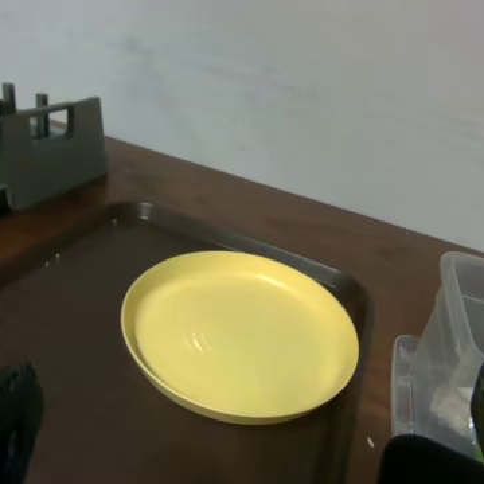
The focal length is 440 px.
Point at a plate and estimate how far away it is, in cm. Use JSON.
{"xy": [238, 330], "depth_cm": 35.6}
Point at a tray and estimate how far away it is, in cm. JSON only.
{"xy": [123, 436], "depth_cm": 26.1}
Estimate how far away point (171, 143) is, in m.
0.66
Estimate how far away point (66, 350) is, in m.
0.31
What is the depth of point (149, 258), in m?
0.42
